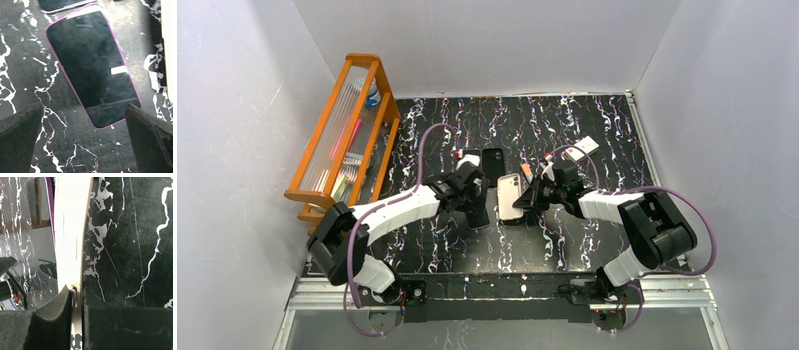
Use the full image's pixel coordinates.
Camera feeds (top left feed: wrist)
| the purple-rimmed phone at (x=94, y=68) ↔ pixel (x=121, y=63) distance (cm) | 3.4 |
| pixel (x=75, y=78) ↔ pixel (x=63, y=26) distance (cm) | 6.2 |
| pixel (x=95, y=101) ↔ pixel (x=139, y=49) distance (cm) | 8.4 |
